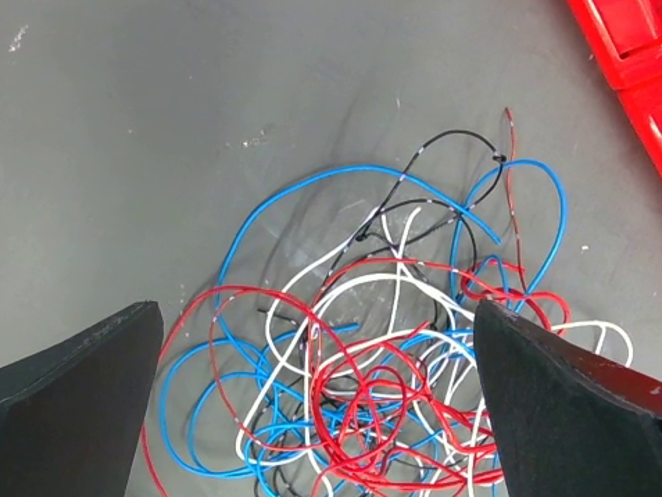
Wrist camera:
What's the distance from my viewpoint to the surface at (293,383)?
30 cm
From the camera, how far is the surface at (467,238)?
30 cm
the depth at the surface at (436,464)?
32 cm
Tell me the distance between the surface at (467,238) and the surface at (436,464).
13 cm
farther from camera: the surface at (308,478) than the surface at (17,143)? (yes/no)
yes
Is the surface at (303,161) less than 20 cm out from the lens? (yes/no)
no
